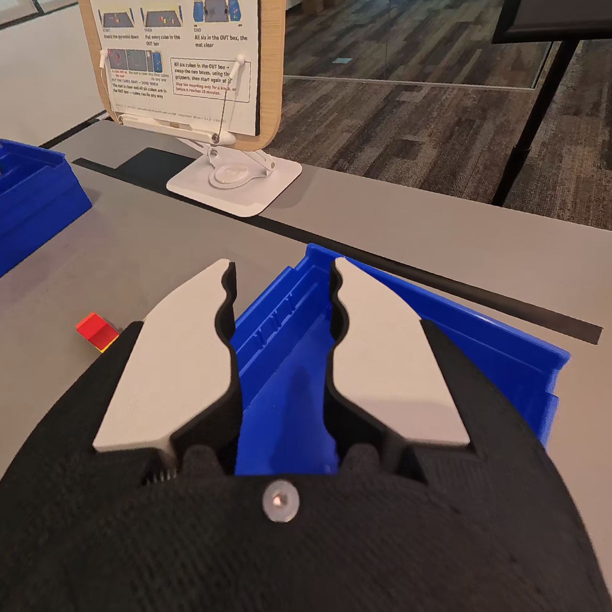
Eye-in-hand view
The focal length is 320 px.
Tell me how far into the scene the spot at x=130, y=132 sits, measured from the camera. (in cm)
Looks like 72.7 cm.
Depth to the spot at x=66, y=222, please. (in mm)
Maybe 528 mm.
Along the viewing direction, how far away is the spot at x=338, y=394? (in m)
That's 0.074 m.
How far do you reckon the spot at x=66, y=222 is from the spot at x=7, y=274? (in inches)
It comes to 4.8 in.
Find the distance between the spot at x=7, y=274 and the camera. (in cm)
Around 47.7 cm.
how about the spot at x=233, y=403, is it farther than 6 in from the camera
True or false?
false
